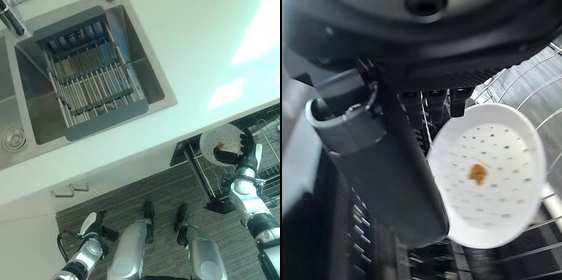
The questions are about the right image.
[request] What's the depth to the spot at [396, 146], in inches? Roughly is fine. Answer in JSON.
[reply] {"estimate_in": 2}
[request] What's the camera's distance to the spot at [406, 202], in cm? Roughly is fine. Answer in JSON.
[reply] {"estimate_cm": 7}
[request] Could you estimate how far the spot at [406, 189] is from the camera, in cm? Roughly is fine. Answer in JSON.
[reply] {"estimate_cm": 7}
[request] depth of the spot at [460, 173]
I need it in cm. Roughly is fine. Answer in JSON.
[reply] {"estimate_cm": 27}
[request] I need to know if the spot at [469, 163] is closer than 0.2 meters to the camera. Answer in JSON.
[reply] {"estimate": false}
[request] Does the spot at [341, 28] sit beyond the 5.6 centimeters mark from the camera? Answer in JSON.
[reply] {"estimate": false}
